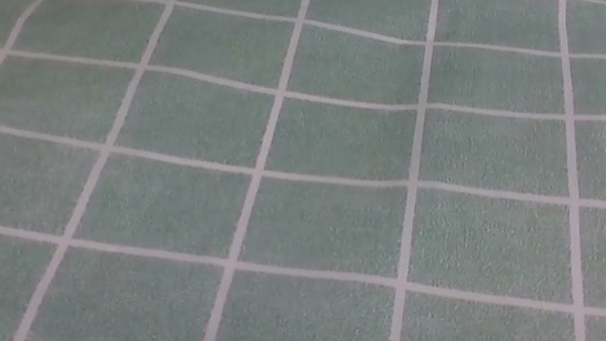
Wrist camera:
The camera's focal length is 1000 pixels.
Q: distance camera the spot at [584, 27]
Use metres. Leave out the unit.
A: 0.374
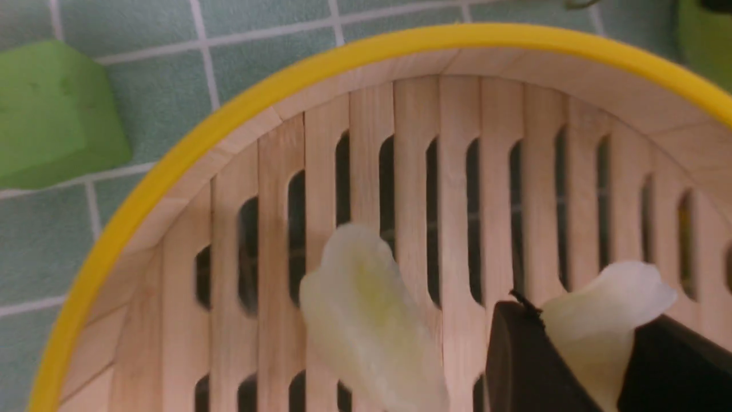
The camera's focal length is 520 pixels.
Q: distance camera the spot at [102, 23]
Use metres. Leave out the unit.
A: 0.188
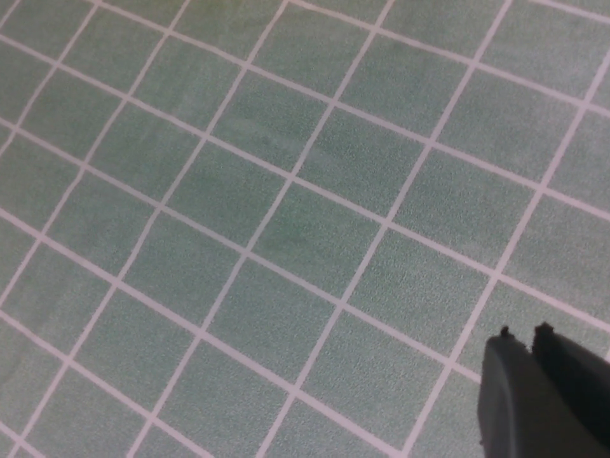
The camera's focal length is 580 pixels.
Q: distance camera the spot at [73, 89]
Use metres. Leave out the unit.
A: 0.298
